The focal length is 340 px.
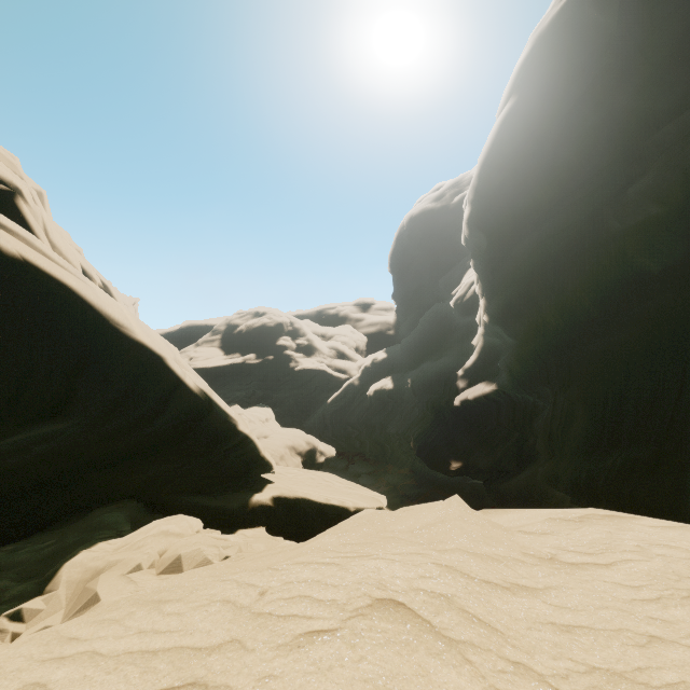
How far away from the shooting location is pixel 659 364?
15547 mm

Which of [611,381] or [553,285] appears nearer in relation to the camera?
[611,381]

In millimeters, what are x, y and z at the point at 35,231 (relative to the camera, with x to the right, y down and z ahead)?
(-8654, -3176, 9633)

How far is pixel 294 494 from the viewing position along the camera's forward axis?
12.0 m

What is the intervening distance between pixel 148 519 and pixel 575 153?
27.1 meters

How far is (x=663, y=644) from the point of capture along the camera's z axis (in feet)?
4.89

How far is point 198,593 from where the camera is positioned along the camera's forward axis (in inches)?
66.5

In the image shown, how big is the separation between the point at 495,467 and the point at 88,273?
29.0 m

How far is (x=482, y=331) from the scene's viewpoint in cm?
3086

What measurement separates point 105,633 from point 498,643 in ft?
5.46

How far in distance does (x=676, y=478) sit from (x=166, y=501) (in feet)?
59.5

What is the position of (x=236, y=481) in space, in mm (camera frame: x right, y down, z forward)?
(-3852, 4849, 12266)

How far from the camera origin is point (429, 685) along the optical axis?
1196 millimetres

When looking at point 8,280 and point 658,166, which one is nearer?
point 8,280

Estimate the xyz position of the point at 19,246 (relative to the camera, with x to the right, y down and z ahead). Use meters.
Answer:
(-6.18, -1.87, 6.55)

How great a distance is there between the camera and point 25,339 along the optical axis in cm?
661

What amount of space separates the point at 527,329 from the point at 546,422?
6212mm

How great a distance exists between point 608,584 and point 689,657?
1.80 ft

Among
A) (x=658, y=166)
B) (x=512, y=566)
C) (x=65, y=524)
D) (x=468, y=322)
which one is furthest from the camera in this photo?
(x=468, y=322)

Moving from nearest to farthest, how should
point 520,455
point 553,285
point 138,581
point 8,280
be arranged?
point 138,581 → point 8,280 → point 553,285 → point 520,455

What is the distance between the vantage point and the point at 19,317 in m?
6.57

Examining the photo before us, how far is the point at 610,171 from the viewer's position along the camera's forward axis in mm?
18703

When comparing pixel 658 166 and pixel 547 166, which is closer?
pixel 658 166
